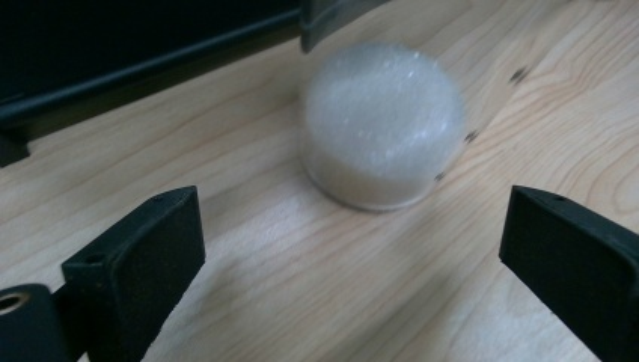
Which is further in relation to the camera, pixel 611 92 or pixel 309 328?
pixel 611 92

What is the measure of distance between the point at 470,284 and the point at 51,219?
166 millimetres

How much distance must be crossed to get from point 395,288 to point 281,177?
0.214ft

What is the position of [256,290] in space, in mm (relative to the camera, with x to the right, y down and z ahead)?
(-23, 40, 121)

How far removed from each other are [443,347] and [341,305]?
0.040m

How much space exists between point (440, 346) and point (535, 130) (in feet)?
0.405

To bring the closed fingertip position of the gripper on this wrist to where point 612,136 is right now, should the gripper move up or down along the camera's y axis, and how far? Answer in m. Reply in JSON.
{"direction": "up", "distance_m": 0.032}

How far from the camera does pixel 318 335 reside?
11.7cm

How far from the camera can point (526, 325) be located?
12.5cm

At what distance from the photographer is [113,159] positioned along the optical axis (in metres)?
0.140

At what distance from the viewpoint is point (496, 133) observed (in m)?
0.168

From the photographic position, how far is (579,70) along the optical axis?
19.8 centimetres

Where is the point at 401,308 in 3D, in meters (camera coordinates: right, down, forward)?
(0.031, 0.048, 0.124)

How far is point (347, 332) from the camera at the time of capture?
11.8 centimetres

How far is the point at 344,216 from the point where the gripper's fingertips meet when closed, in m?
0.024

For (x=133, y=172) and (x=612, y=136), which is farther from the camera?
(x=612, y=136)

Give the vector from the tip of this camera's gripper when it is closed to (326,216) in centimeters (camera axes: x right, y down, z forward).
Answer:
(-0.7, 0.7, 2.2)

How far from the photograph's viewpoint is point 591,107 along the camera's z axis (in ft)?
0.602

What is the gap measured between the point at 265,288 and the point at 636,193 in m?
0.181

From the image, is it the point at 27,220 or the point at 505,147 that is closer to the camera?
the point at 27,220

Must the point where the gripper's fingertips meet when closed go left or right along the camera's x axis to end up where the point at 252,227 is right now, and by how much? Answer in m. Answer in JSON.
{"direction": "left", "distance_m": 0.037}

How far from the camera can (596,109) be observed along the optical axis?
18.3 cm

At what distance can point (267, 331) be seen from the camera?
0.115 meters

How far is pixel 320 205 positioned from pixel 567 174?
12.5 centimetres

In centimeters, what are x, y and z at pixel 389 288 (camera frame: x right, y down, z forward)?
(2.7, 4.2, 12.6)
